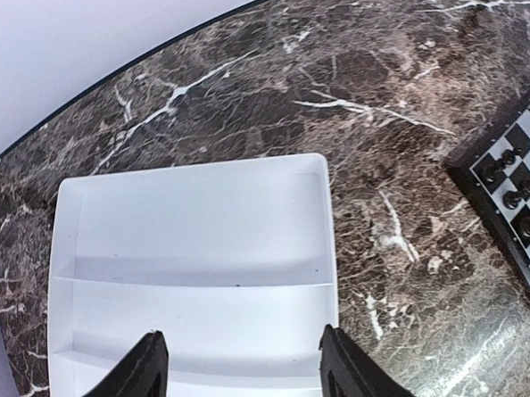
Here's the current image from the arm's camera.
Prompt: The gripper must shift which way to line up with the white tray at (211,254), left or right?
Response: left

